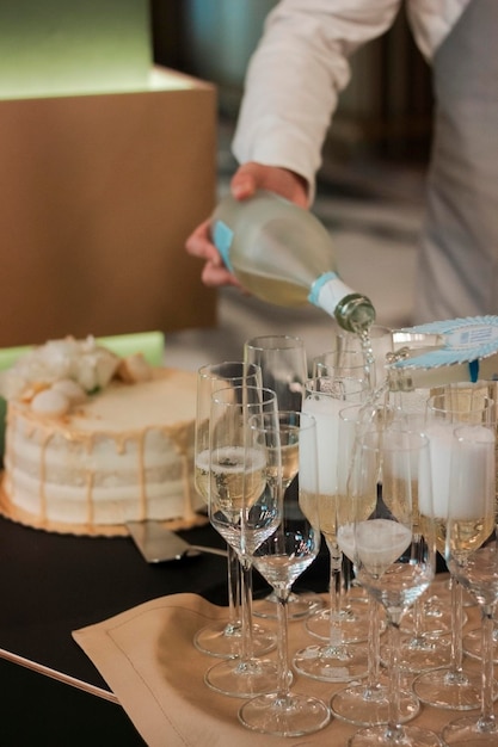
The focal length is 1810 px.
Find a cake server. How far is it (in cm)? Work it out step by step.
Location: (164, 543)
Edge pixels: (129, 532), (225, 556)
Size in the image = √((225 - 129)² + (556 - 532)²) = 99 px
Physical size ≈ 9.6 cm
Depth = focal length × physical size / size in the image = 1810 × 9.6 / 99 = 175.5 cm
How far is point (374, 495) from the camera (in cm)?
133.9
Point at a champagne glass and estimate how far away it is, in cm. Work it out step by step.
Location: (284, 572)
Edge pixels: (282, 734), (294, 412)
Size in the image = √((294 - 282)² + (734 - 412)²) = 322 px
Physical size ≈ 25.3 cm
Depth = focal length × physical size / size in the image = 1810 × 25.3 / 322 = 142.2 cm
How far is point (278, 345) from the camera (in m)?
1.683
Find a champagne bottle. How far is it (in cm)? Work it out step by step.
Location: (286, 257)
Edge pixels: (219, 204), (370, 323)
Size in the image = √((370 - 219)² + (323 - 204)²) = 192 px
Physical size ≈ 19.0 cm
Depth = focal length × physical size / size in the image = 1810 × 19.0 / 192 = 179.1 cm
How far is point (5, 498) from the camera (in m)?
1.902
